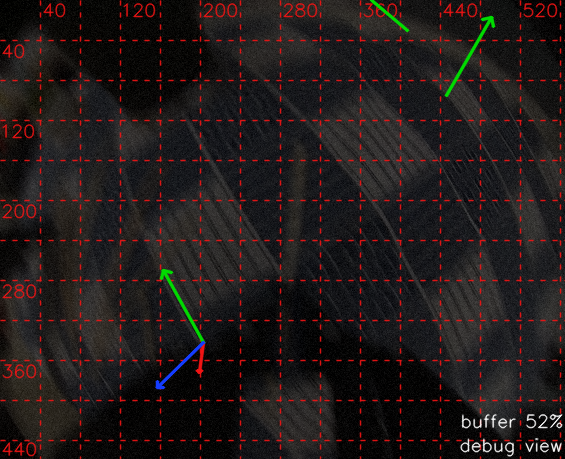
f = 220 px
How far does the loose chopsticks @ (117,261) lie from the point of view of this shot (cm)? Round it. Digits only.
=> 14
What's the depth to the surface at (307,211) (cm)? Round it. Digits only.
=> 14
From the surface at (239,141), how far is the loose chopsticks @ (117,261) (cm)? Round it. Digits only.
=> 14
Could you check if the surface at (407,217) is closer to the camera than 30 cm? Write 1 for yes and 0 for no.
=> 1
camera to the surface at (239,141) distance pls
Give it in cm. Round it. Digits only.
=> 15
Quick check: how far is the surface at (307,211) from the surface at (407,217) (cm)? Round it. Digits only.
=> 7
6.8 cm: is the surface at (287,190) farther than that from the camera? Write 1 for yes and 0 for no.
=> 1
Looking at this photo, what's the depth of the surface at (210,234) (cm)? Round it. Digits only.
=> 14
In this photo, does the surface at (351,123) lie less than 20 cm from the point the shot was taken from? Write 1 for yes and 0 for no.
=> 1
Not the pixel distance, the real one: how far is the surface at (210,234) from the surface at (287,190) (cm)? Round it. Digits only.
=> 6
